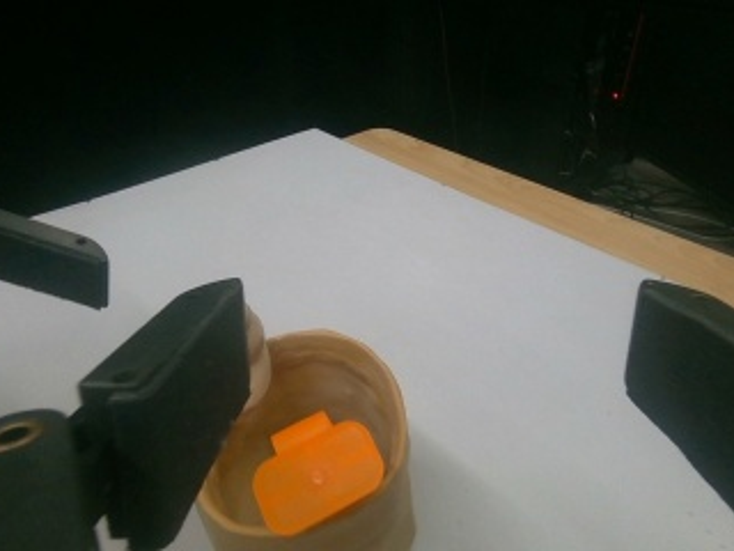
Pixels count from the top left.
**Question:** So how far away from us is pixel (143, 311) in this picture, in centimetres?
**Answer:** 32.4 centimetres

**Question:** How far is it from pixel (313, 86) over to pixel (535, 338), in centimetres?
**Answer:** 114.9 centimetres

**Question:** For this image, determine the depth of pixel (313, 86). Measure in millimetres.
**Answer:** 1286 millimetres

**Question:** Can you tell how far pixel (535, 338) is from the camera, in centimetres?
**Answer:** 29.2 centimetres

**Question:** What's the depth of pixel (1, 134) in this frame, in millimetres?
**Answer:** 844 millimetres

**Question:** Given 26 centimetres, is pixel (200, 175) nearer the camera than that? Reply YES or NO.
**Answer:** NO

